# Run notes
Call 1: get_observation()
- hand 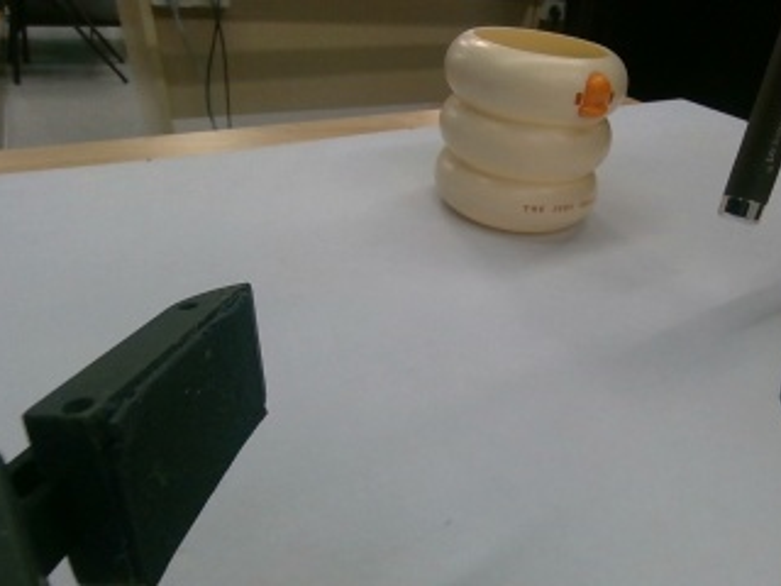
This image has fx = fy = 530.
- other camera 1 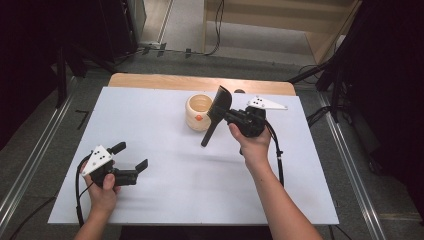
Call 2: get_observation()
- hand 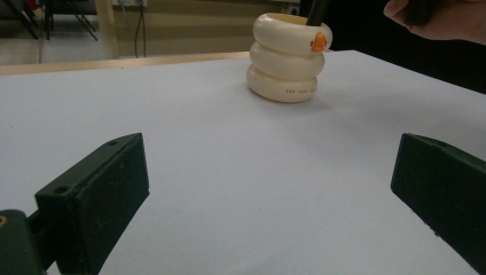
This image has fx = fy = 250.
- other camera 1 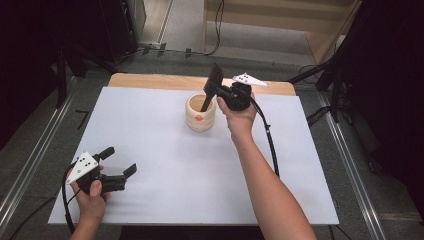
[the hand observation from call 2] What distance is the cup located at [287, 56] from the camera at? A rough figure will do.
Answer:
roughly 30 centimetres
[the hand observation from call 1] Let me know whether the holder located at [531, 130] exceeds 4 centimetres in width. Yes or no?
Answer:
yes
